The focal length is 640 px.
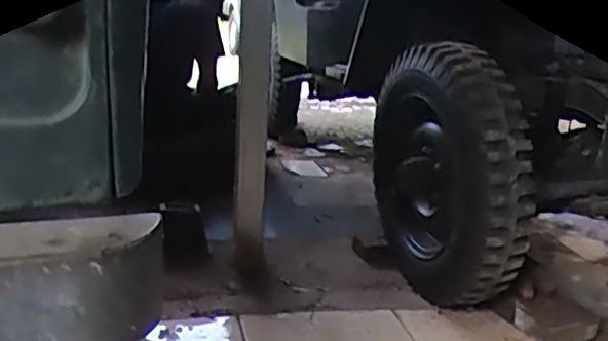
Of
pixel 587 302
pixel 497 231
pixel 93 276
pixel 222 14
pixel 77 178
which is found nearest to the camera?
pixel 93 276

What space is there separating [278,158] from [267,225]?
768mm

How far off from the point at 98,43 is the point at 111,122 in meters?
0.075

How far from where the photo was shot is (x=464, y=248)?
5.149 feet

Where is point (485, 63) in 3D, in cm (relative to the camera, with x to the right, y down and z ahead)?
(40.6, -24.1, 143.6)

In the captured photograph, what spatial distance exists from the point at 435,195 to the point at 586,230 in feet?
3.195

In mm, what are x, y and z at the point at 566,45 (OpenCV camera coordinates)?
(627, -298, 1531)

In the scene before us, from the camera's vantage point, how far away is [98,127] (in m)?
0.579

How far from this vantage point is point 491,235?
141.5 cm

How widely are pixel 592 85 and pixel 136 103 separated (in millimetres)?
1242

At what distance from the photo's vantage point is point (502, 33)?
1785 millimetres

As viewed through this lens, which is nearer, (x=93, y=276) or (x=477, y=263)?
(x=93, y=276)

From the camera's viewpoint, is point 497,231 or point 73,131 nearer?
point 73,131

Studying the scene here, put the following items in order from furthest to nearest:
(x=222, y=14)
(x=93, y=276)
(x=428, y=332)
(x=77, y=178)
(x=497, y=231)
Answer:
1. (x=222, y=14)
2. (x=428, y=332)
3. (x=497, y=231)
4. (x=77, y=178)
5. (x=93, y=276)

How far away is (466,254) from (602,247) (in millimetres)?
894

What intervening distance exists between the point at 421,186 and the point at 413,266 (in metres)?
0.222

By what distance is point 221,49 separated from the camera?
88.71 inches

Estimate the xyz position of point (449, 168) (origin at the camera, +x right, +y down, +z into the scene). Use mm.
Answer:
(359, -4, 1580)

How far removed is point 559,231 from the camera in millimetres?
2294

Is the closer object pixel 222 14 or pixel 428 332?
pixel 428 332

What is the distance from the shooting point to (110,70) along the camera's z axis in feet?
1.863

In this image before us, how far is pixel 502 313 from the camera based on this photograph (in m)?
1.683

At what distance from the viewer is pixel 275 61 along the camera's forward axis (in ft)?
9.596
